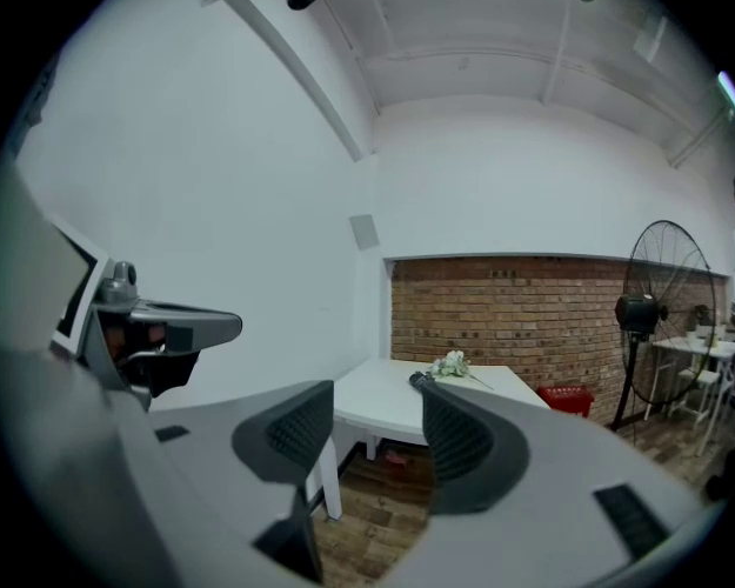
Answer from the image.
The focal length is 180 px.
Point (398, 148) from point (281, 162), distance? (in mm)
1123 millimetres
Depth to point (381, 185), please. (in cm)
123.9 centimetres
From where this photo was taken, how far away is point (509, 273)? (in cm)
100.1 centimetres
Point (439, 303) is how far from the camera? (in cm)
117.1 centimetres
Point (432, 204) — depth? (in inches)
42.9 inches
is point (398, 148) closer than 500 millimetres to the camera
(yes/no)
no
